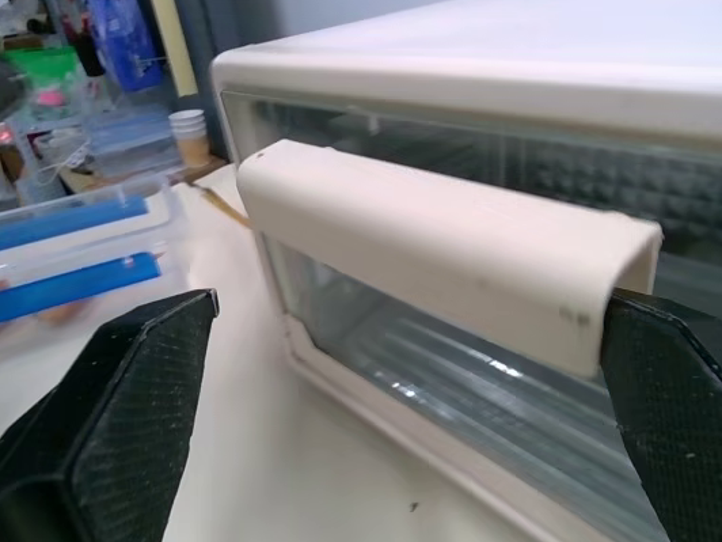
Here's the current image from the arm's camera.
the bar-shaped cream door handle at (440, 247) range from camera: 12 cm
range to point (334, 371): 27 cm
farther object (point (388, 370) | point (466, 315)): Point (388, 370)
depth at point (512, 251): 10 cm
point (584, 224) depth from viewpoint: 10 cm
